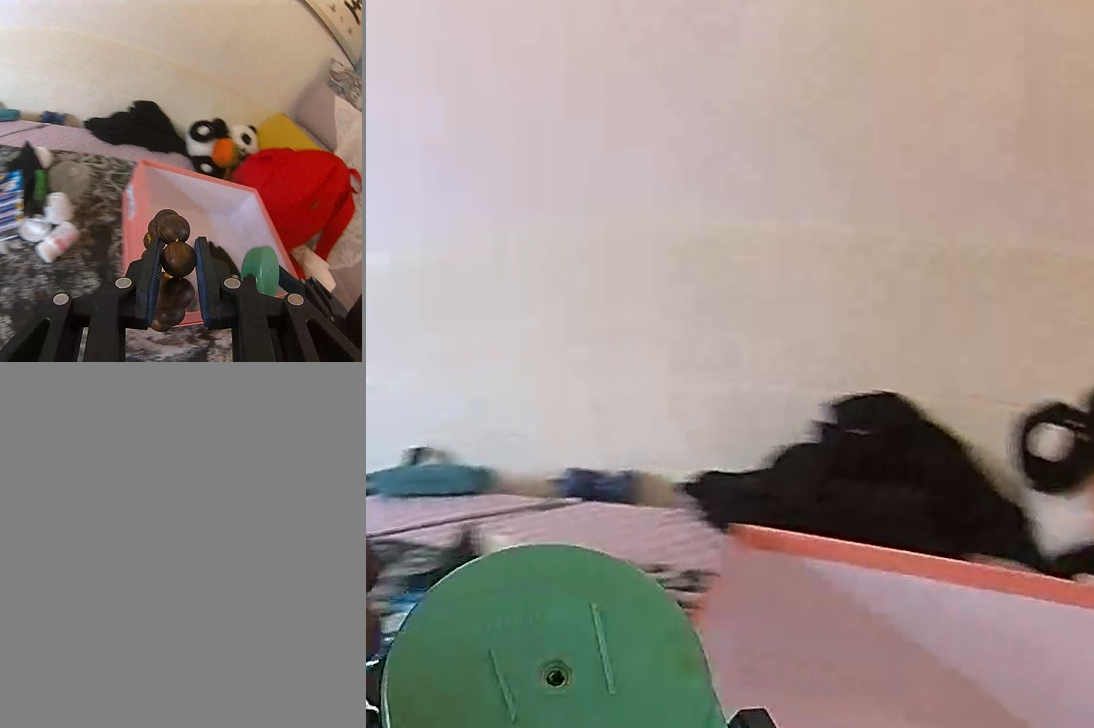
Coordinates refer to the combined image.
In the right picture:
Compute the depth of the green tape measure seen at (558, 693) in camera coordinates. Give it in m. Answer in a sentence.

Its depth is about 0.094 metres.

What's the depth of the surface at (611, 522) in this frame? Give it in m. Tell me briefly.

Roughly 0.752 metres from the viewpoint.

The surface at (893, 301) nearer to the lens than the surface at (514, 572)? (yes/no)

No.

Give the depth of the surface at (1046, 432) relative to the camera. Give it in m. Tell me briefly.

Roughly 0.612 metres from the viewpoint.

Let me know the depth of the surface at (576, 707). Give it in m. Tell me briefly.

0.093 metres or so.

Estimate the true distance between the surface at (576, 707) and the green tape measure seen at (558, 693). Give it in m. Tell me briefly.

~0.004 metres

